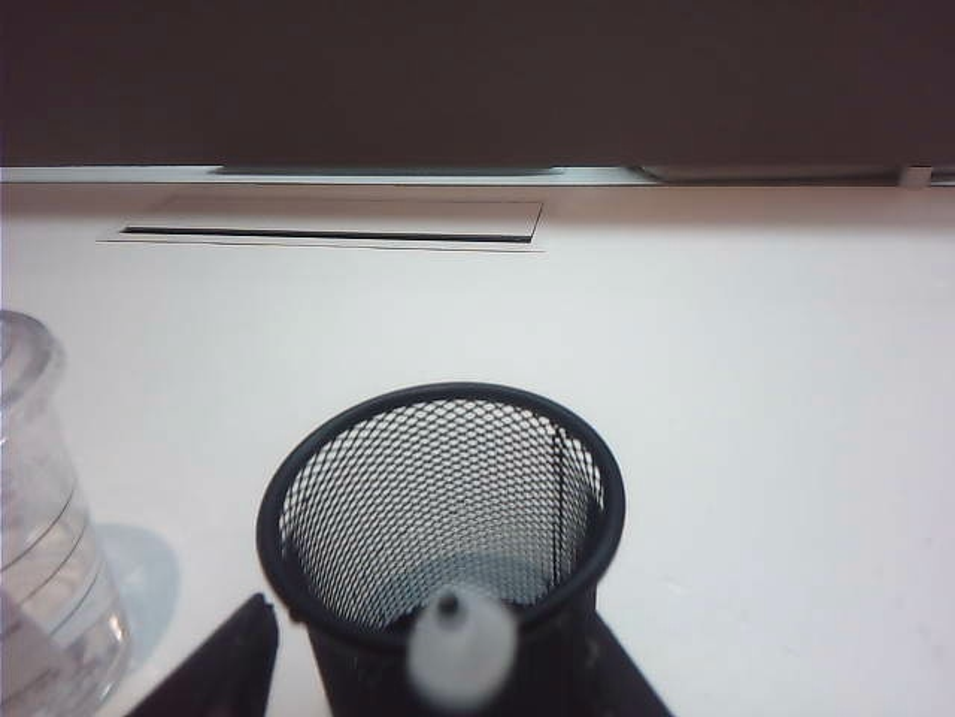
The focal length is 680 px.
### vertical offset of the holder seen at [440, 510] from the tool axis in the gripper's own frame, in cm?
Down: 8.1 centimetres.

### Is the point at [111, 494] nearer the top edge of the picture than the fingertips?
Yes.

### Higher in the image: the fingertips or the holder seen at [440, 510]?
The holder seen at [440, 510].

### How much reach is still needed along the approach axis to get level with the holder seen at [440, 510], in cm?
~10.4 centimetres.

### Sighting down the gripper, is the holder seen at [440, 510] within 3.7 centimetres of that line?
No.

